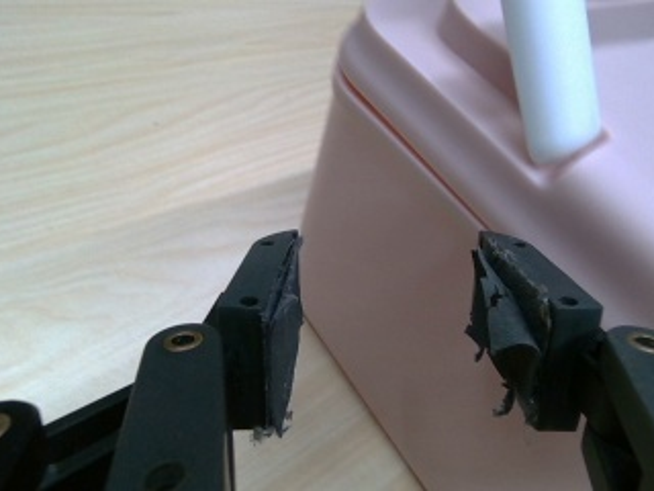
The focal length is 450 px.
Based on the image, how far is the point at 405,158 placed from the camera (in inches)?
5.79

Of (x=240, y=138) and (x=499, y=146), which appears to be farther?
(x=240, y=138)

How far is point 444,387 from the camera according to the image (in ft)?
0.531

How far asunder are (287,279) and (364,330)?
0.356 ft

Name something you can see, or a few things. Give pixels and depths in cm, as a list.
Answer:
- rounded handle post (550, 82): 11.3 cm

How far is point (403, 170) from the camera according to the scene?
149mm

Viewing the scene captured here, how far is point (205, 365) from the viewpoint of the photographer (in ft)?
0.216

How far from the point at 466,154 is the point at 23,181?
0.231 metres

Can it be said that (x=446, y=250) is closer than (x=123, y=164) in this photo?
Yes

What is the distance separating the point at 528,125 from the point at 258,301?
0.091 metres

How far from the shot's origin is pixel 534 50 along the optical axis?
0.369 feet

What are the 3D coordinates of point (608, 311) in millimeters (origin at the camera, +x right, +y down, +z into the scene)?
(63, 15, 96)

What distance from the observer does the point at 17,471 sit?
0.053m

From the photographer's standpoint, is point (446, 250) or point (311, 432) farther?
point (311, 432)

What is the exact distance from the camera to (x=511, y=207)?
120 mm

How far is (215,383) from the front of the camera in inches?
2.44

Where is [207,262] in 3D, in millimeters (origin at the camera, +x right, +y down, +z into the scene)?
(-62, 9, 235)

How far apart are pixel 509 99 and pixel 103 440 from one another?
136mm
